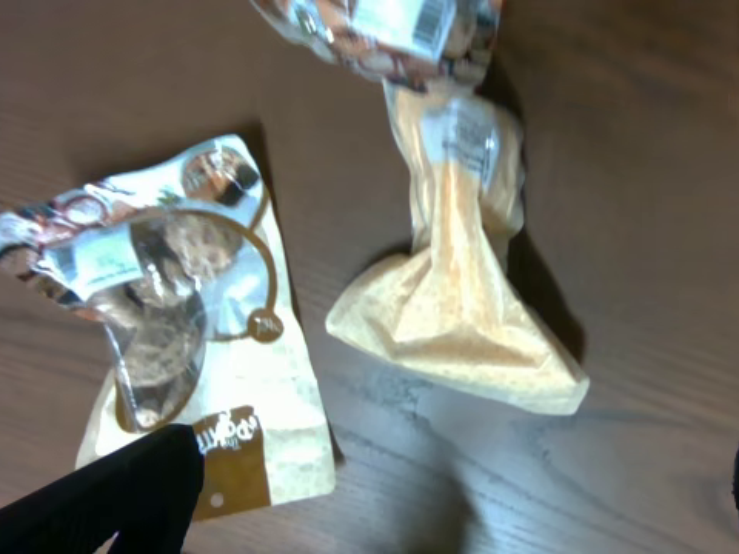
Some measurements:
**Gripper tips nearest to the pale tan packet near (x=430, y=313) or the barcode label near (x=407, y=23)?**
The pale tan packet

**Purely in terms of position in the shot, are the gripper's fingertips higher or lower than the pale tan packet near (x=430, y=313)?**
Lower

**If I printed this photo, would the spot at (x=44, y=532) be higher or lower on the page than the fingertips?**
Lower

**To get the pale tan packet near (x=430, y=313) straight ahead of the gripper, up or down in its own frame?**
Down

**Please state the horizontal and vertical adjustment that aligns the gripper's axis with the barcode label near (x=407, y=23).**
Left: 0.015 m, then up: 0.077 m

